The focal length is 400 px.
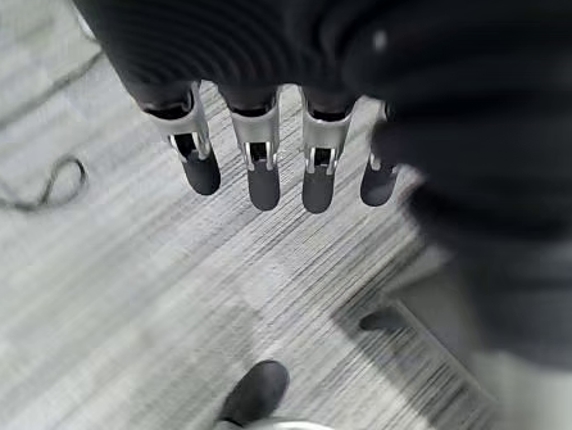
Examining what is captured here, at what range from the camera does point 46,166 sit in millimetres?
625

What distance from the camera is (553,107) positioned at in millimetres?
47

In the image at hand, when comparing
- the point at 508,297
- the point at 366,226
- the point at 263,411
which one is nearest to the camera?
the point at 508,297

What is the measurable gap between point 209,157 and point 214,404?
0.494 metres

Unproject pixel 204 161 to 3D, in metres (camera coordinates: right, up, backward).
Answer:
(-0.028, 0.017, -0.141)

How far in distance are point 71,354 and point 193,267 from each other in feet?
0.647

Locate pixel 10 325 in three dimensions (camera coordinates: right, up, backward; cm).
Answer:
(-36.8, -14.9, -54.2)

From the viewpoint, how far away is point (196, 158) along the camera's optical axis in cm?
13.6

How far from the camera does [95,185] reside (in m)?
0.626

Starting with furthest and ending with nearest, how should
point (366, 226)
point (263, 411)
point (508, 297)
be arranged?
point (366, 226)
point (263, 411)
point (508, 297)

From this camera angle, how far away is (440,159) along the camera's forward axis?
0.063 meters

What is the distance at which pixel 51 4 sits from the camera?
0.713 m

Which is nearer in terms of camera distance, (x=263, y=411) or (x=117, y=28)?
(x=117, y=28)

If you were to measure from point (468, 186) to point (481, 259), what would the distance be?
0.042 feet

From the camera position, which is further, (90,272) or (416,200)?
(90,272)

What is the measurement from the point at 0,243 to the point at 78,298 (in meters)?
0.131

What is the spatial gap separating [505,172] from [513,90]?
0.036 ft

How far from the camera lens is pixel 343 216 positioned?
2.196 feet

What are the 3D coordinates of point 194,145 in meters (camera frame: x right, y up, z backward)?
(-0.033, 0.024, -0.152)

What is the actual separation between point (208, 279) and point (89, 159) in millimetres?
253

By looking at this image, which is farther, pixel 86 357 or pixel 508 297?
pixel 86 357

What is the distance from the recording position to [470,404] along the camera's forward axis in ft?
1.924

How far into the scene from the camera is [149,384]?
0.539 m
